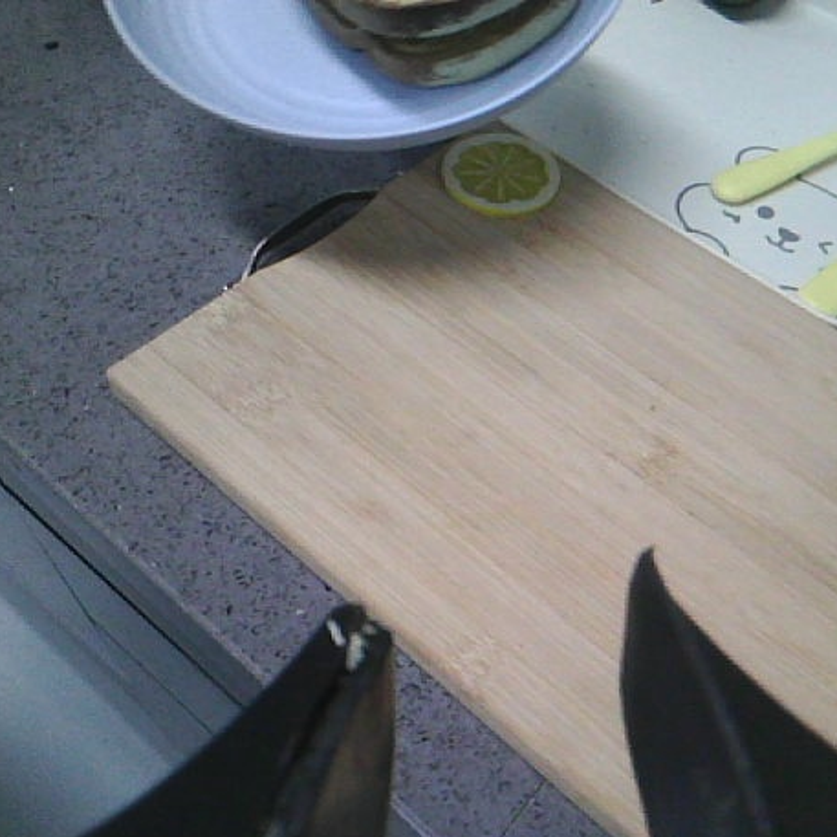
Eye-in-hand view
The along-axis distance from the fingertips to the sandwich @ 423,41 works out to 31.2 centimetres.
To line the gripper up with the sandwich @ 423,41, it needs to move 3.1 centimetres to the left.
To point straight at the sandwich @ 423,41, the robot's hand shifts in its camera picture up.
